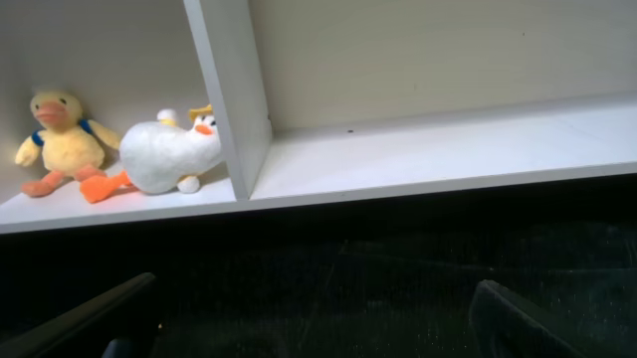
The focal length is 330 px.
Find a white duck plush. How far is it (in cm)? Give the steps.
Location: (169, 154)
Edge pixels: (146, 122), (153, 193)
Apparent size = sqrt((153 - 146)^2 + (193 - 122)^2) = 71 px
True size: about 7.6 cm
Depth = focal length * true size / apparent size = 330 * 7.6 / 71 = 35.3 cm
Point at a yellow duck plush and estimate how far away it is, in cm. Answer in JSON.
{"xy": [67, 143], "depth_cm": 39.6}
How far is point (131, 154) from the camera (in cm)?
33.1
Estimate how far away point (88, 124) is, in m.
0.419
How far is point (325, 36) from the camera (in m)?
0.416
